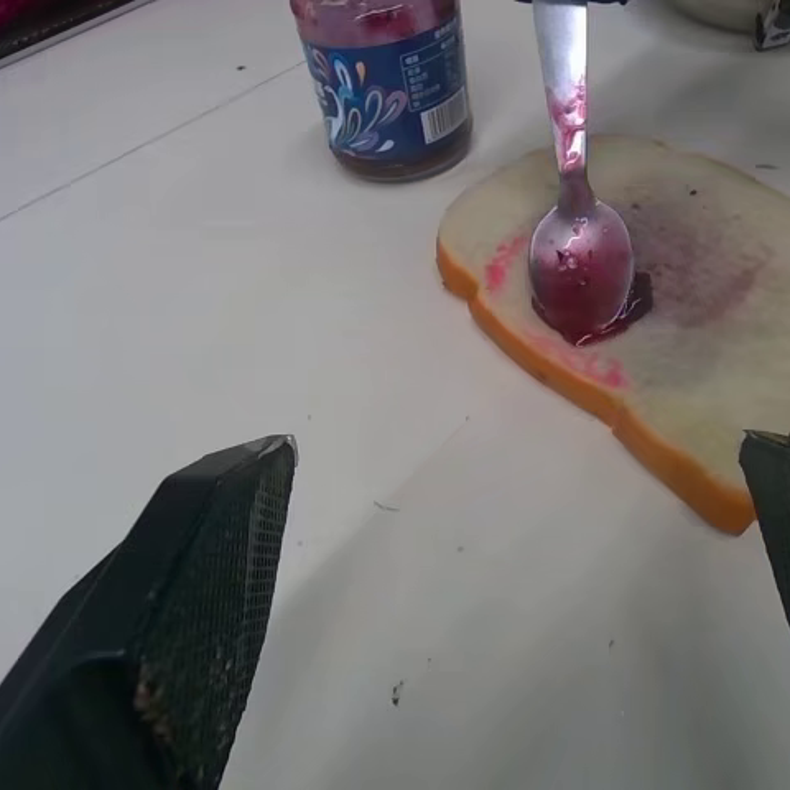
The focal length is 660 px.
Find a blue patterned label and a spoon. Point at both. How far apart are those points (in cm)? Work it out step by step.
Blue patterned label: pixel (394, 99), depth ≈ 22.8 cm
Spoon: pixel (581, 255), depth ≈ 17.2 cm
Gap across the image ≈ 8.7 cm
Depth gap = 22.8 - 17.2 = 5.6 cm
Total distance = √(gap across the image² + depth gap²) = √(8.7² + 5.6²) = 10.3 cm
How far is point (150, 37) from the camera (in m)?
0.385
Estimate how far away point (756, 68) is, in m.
0.280
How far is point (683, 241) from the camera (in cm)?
19.8
